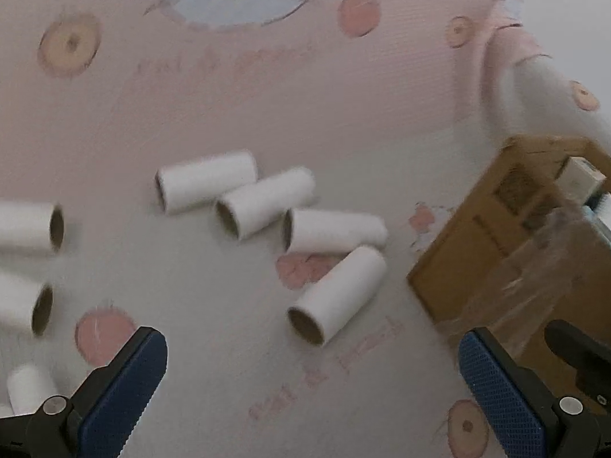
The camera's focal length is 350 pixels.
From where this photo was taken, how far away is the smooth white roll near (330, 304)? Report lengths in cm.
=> 27.0 centimetres
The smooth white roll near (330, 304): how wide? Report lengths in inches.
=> 1.6 inches
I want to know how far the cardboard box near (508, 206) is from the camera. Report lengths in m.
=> 0.233 metres
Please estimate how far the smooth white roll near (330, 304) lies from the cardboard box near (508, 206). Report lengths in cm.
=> 15.5 centimetres
